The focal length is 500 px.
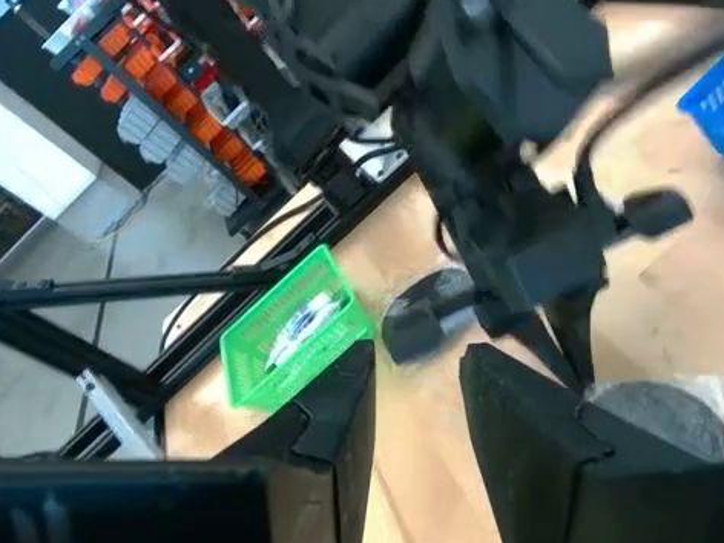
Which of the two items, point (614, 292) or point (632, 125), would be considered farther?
point (632, 125)

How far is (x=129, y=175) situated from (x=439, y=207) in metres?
4.664

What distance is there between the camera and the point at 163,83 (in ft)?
7.572

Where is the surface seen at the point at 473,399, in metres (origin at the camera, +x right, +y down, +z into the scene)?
(0.021, 0.025, 0.095)

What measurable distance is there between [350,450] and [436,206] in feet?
0.773

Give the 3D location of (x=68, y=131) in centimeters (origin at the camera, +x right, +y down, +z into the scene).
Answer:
(-240.5, -114.8, 407.1)

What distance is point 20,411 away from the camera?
3.176 meters

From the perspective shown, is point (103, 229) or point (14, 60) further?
point (103, 229)

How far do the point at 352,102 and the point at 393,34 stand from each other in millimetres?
40

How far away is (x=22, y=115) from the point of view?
3929 mm

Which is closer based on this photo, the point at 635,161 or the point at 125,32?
the point at 635,161

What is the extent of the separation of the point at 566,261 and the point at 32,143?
15.836ft

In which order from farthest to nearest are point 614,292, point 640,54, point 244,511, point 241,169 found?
point 241,169, point 640,54, point 614,292, point 244,511

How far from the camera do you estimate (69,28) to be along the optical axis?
2.142 m

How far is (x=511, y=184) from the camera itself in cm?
26.5

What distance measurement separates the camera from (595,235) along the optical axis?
0.220m

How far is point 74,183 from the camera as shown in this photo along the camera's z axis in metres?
4.276

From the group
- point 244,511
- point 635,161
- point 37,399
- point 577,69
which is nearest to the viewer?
point 244,511

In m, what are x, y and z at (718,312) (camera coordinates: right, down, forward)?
(0.217, 0.025, 0.296)

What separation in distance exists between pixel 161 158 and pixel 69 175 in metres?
2.270

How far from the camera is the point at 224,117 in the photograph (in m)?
2.091

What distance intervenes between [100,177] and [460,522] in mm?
4753

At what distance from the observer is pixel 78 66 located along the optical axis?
223.6 cm
